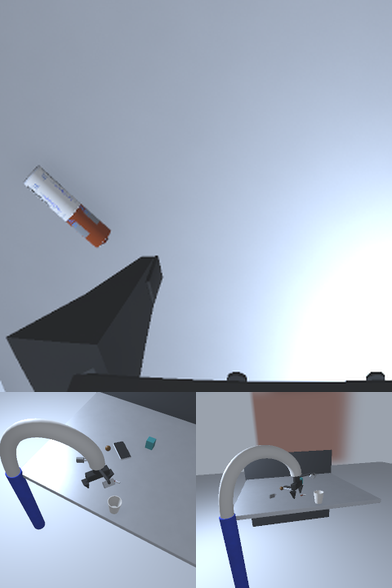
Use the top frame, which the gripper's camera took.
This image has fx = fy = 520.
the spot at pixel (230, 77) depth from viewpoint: 7.4 inches
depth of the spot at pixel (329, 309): 9.2 inches
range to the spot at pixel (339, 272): 8.7 inches
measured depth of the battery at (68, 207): 8.7 inches
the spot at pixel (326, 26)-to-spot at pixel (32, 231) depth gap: 2.9 inches
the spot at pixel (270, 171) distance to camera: 8.0 inches
